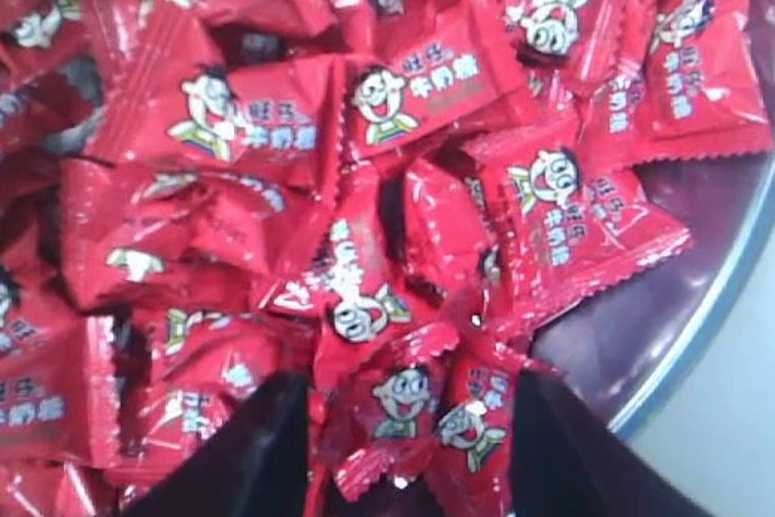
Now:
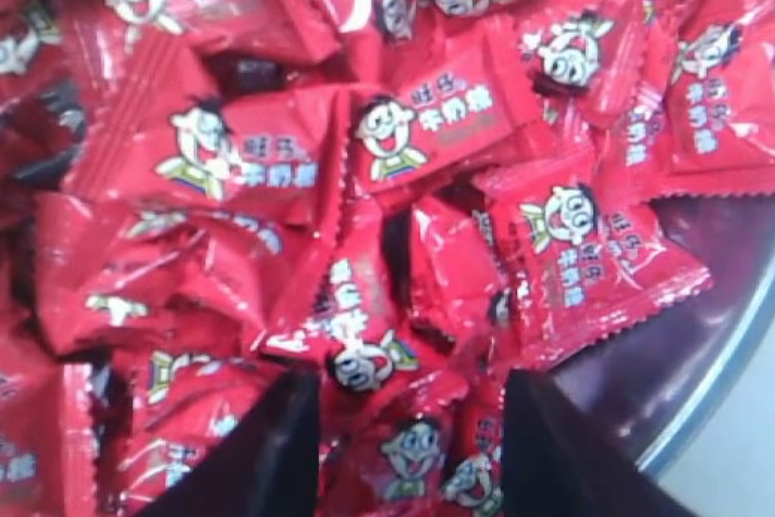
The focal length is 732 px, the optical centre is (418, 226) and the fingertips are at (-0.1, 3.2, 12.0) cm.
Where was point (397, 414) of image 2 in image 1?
[391, 362]
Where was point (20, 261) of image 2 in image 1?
[47, 224]
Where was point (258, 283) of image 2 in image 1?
[263, 238]
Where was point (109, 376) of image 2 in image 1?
[129, 330]
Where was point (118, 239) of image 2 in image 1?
[135, 198]
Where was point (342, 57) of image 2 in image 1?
[337, 30]
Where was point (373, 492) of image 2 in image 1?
[366, 431]
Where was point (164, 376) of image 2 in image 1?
[180, 330]
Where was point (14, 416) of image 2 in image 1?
[43, 362]
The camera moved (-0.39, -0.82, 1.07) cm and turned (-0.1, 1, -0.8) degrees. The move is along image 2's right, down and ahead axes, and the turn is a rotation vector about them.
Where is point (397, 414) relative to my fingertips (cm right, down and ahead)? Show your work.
In image 1: (391, 362)
Lens distortion: small
Corrected for the turn = (391, 362) rotated by (0.1, -1, 0.8) degrees = (376, 360)
Parallax in y = 360 - 414 = -54 px
Pixels from centre = 360 - 226 = 134 px
Depth = (focal length * move down - pixels from centre * move ahead) / parallax = (732 * (-0.82) - 134 * 1.07) / (-54) = (-600.24 - 143.38) / (-54) = -743.62 / (-54) = 13.8 cm
Right of the camera = (x - centre x) * depth / focal length = (397 - 418) * 13.8 / 732 = -0.4 cm
Down from the camera = (y - centre y) * depth / focal length = (414 - 226) * 13.8 / 732 = 3.5 cm
From the fingertips = (right, down, depth) - fingertips = (-0.4, 3.5, 13.8) - (-0.1, 3.2, 12.0) = (-0.3, 0.3, 1.8) cm
Would closing now pinch that exact spot? no
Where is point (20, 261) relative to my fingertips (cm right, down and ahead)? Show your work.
In image 1: (47, 224)
Lens distortion: small
Corrected for the turn = (47, 224) rotated by (0.1, -1, 0.8) degrees = (31, 217)
Parallax in y = 217 - 261 = -44 px
Pixels from centre = 217 - 226 = -9 px
Depth = (focal length * move down - pixels from centre * move ahead) / parallax = (732 * (-0.82) - (-9) * 1.07) / (-44) = (-600.24 - (-9.63)) / (-44) = -590.61 / (-44) = 13.4 cm
Right of the camera = (x - centre x) * depth / focal length = (20 - 418) * 13.4 / 732 = -7.3 cm
Down from the camera = (y - centre y) * depth / focal length = (261 - 226) * 13.4 / 732 = 0.6 cm
From the fingertips = (right, down, depth) - fingertips = (-7.3, 0.6, 13.4) - (-0.1, 3.2, 12.0) = (-7.2, -2.6, 1.4) cm
Would closing now pinch that exact spot? no
